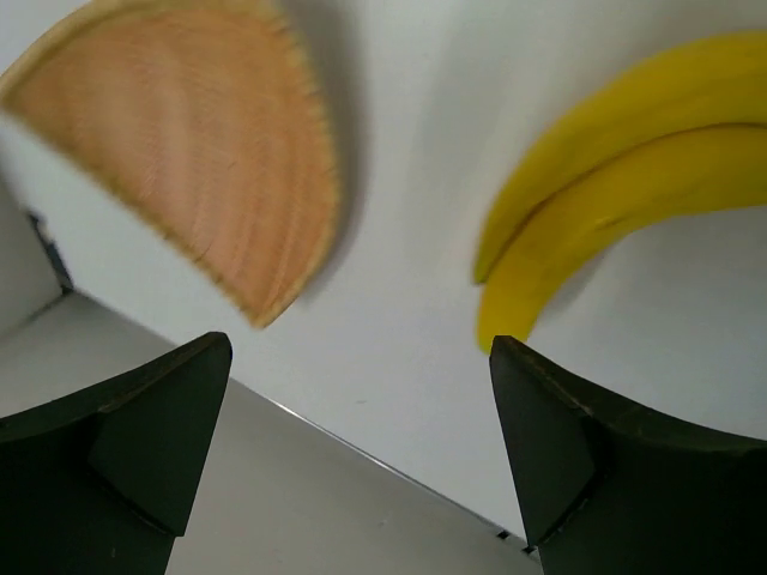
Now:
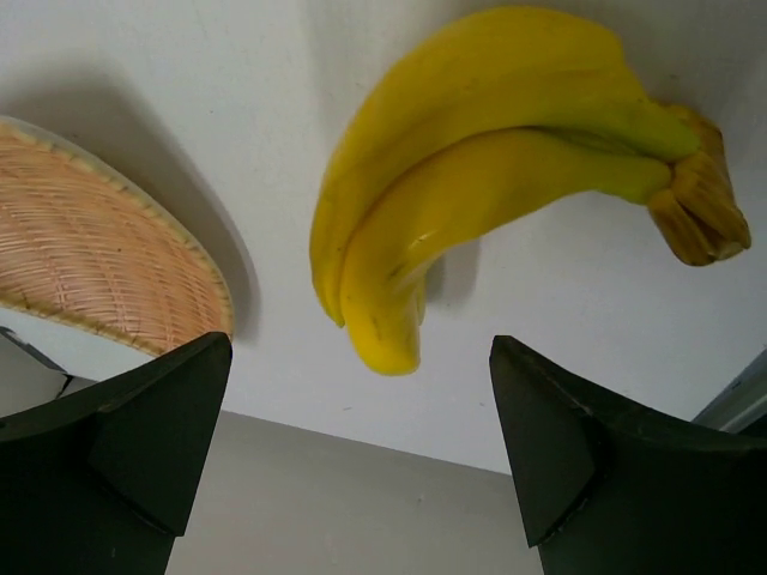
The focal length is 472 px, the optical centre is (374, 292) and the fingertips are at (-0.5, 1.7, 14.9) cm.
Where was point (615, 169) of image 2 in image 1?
out of view
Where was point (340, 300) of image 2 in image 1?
[505, 254]
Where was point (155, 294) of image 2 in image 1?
[243, 218]
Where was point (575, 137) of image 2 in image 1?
out of view
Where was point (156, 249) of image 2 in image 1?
[276, 172]
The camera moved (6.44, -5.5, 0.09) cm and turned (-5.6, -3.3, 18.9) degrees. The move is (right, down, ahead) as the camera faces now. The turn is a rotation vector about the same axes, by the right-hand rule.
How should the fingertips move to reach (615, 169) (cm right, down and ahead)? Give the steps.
Match in image 1: out of view, so can't triangulate
Depth ≈ 13.5 cm
Right of the camera = (x - centre x) · depth / focal length = (615 - 374) · 13.5 / 472 = 6.9 cm
Down from the camera = (y - centre y) · depth / focal length = (169 - 292) · 13.5 / 472 = -3.5 cm
Offset = (right, down, depth) - fingertips = (6.9, -3.5, 13.5) - (-0.5, 1.7, 14.9) = (7.4, -5.2, -1.4) cm
Between the fingers? no
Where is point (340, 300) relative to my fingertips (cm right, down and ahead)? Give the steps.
Match in image 1: (505, 254)
Lens distortion: small
Without the rotation = (505, 254) rotated by (5.6, 3.3, -18.9) degrees = (509, 160)
Parallax in x = 509 - 340 = 169 px
Pixels from centre = 509 - 374 = 135 px
Depth = (focal length · move right - pixels from centre · move ahead) / parallax = (472 · 6.44 - 135 · 0.09) / 169 = (3039.68 - 12.15) / 169 = 3027.53 / 169 = 17.9 cm
Right of the camera = (x - centre x) · depth / focal length = (340 - 374) · 17.9 / 472 = -1.3 cm
Down from the camera = (y - centre y) · depth / focal length = (300 - 292) · 17.9 / 472 = 0.3 cm
Offset = (right, down, depth) - fingertips = (-1.3, 0.3, 17.9) - (-0.5, 1.7, 14.9) = (-0.8, -1.4, 3.0) cm
Between the fingers? no
